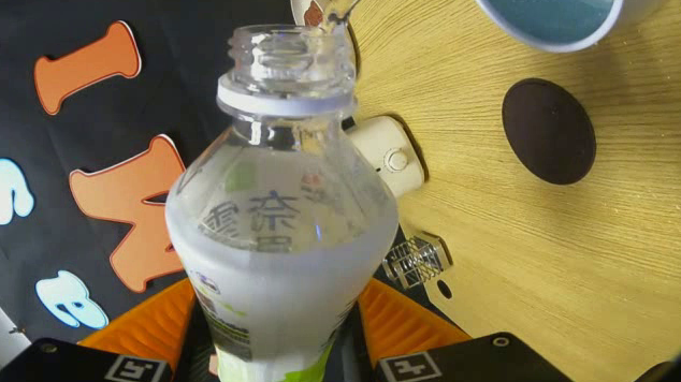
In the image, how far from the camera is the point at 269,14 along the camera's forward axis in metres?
0.69

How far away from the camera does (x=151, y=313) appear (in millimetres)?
104

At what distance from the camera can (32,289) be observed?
0.70 m

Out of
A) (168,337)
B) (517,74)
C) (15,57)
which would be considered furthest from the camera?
(15,57)

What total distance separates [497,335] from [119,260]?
2.856ft

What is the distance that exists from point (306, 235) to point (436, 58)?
1.229 feet

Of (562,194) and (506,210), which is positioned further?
(506,210)

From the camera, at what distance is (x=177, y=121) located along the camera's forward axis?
69.8cm

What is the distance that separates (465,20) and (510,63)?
0.222 feet

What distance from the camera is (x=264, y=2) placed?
0.68 m

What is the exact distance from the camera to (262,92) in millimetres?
74

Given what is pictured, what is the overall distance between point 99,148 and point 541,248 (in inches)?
34.66

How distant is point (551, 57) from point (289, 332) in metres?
0.30

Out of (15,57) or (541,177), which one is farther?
(15,57)

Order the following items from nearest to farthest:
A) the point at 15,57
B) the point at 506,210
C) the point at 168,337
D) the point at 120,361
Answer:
the point at 120,361 → the point at 168,337 → the point at 506,210 → the point at 15,57

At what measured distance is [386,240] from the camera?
0.09 m

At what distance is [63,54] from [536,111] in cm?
97.8

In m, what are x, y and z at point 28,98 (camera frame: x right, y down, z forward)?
(-0.798, -0.236, 0.613)

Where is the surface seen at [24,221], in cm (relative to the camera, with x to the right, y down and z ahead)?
(-82.8, 15.1, 66.7)

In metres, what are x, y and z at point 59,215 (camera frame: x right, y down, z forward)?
(-0.689, 0.109, 0.683)

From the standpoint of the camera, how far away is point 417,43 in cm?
39.5

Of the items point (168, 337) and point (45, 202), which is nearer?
point (168, 337)

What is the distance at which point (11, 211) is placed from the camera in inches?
25.80
